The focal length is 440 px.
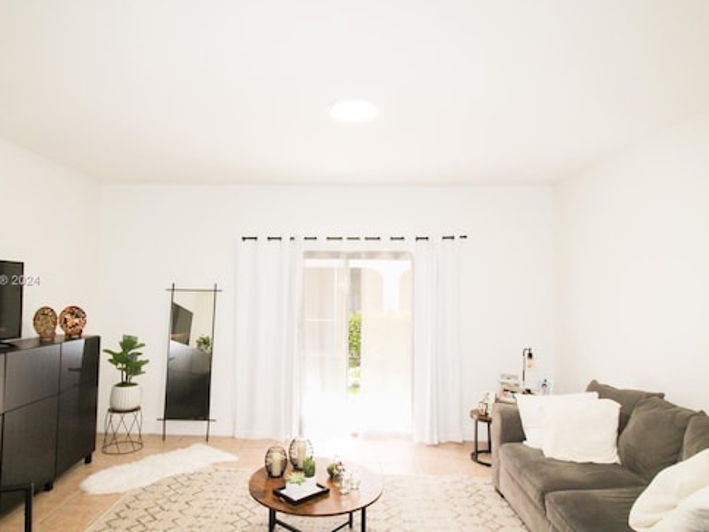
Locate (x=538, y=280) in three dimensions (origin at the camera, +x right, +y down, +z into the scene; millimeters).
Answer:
(1959, 166, 4914)

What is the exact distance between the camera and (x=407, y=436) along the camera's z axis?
15.6 feet

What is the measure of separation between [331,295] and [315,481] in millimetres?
2354

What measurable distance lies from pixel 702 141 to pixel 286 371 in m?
3.87

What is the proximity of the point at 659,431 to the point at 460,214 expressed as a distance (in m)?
2.76

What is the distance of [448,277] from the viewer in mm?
4827

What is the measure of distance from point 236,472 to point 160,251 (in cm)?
249

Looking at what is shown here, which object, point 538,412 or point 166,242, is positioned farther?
point 166,242

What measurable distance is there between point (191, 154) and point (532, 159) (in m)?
2.95

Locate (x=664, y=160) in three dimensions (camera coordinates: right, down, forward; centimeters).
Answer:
(217, -74, 333)

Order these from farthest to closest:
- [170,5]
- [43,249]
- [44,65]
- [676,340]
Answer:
1. [43,249]
2. [676,340]
3. [44,65]
4. [170,5]

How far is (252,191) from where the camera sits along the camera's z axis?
4844mm

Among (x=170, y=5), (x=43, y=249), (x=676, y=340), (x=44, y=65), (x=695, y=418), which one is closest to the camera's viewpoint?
(x=170, y=5)

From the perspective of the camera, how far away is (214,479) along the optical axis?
3494 mm

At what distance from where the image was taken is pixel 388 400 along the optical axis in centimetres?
481

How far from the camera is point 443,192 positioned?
195 inches

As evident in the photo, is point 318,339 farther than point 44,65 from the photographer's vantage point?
Yes

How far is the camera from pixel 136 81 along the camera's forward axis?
2.43 metres

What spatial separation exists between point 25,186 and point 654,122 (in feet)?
15.8

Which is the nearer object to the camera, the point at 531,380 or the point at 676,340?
the point at 676,340

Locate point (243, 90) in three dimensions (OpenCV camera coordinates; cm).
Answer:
(-65, -102, 256)

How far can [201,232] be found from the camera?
478cm

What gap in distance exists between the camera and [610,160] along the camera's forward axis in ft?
13.0
